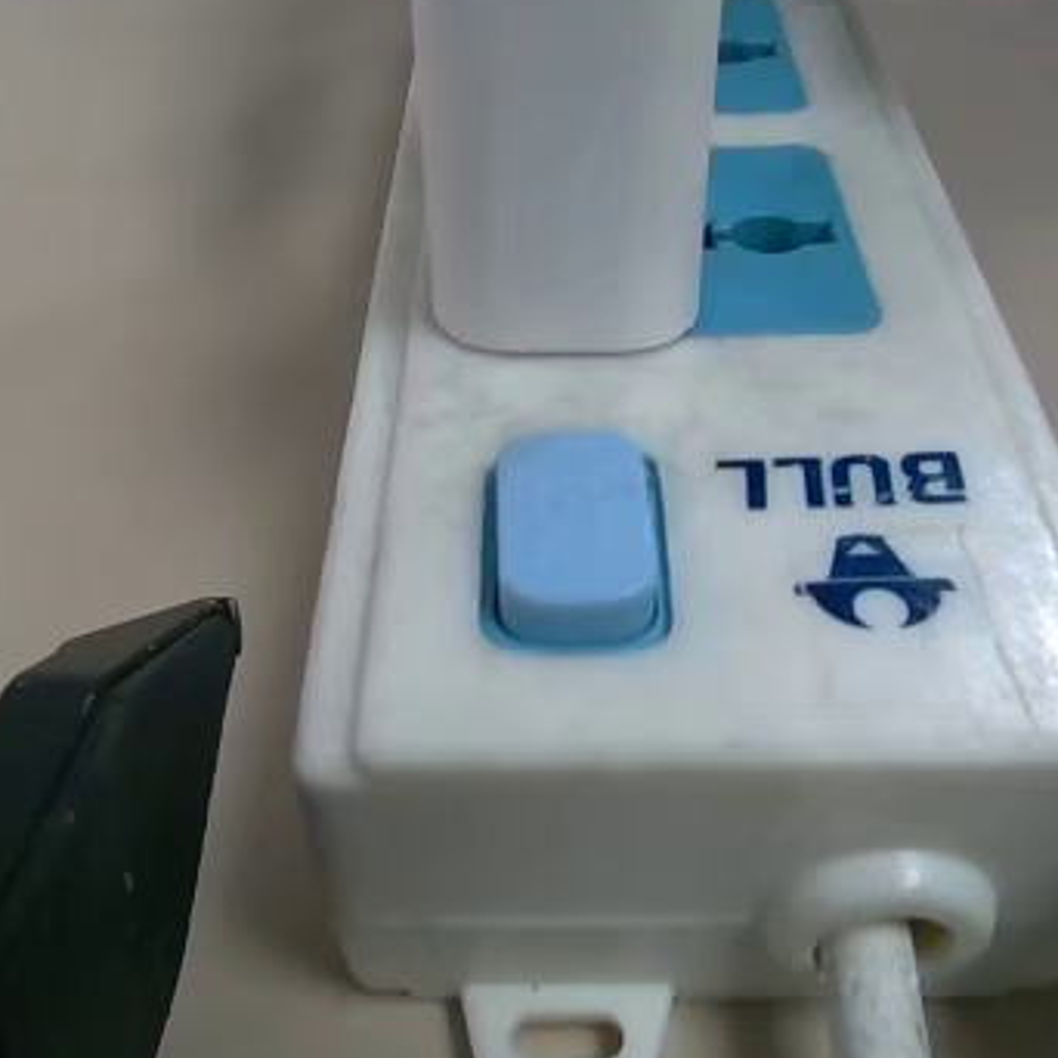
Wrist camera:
(1) Compared with the blue switch, is the small white boxy plastic charger on the right or the left in the picture?
Solution: right
(2) Taking the blue switch as the starting point, is the small white boxy plastic charger up or down in the frame?
Solution: down
(3) Is a gripper opening of 30 mm too small to fit around the blue switch?
Solution: no
